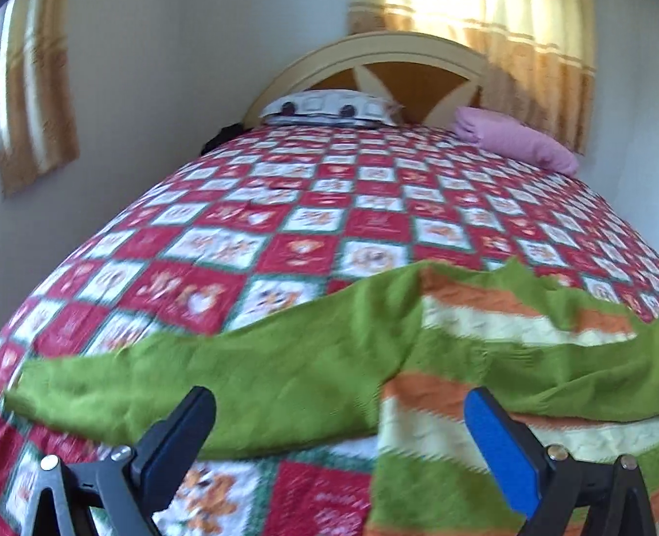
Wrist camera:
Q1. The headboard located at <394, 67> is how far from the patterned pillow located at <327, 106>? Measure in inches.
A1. The vector from the patterned pillow located at <327, 106> to the headboard located at <394, 67> has a length of 20.2 inches.

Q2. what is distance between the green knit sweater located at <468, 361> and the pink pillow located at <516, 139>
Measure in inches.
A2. The straight-line distance between the green knit sweater located at <468, 361> and the pink pillow located at <516, 139> is 46.0 inches.

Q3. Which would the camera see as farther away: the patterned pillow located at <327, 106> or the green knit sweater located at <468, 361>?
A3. Measured from the camera, the farther of the patterned pillow located at <327, 106> and the green knit sweater located at <468, 361> is the patterned pillow.

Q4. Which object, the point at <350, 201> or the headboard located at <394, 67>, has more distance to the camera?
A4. Checking the point at <350, 201> against the headboard located at <394, 67>, the farther from the camera turns out to be the headboard located at <394, 67>.

